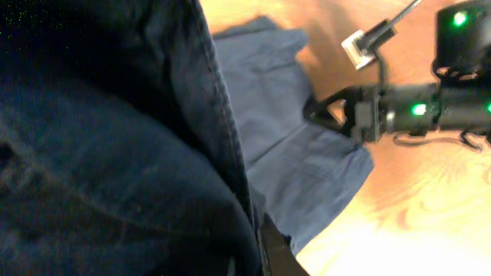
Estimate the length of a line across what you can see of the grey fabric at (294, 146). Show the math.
Actual size ≈ 27.9 cm
Opposite edges: (231, 28), (333, 218)
Size in the image = √((333 − 231)² + (218 − 28)²) = 216 px
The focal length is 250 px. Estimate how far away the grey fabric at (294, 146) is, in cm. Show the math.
Distance = focal length × actual size / size in the image = 250 × 27.9 / 216 = 32.3 cm
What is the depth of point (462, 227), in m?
0.551
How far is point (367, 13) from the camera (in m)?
0.486
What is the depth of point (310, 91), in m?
0.374
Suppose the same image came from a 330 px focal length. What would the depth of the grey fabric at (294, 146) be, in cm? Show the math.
Distance = focal length × actual size / size in the image = 330 × 27.9 / 216 = 42.6 cm
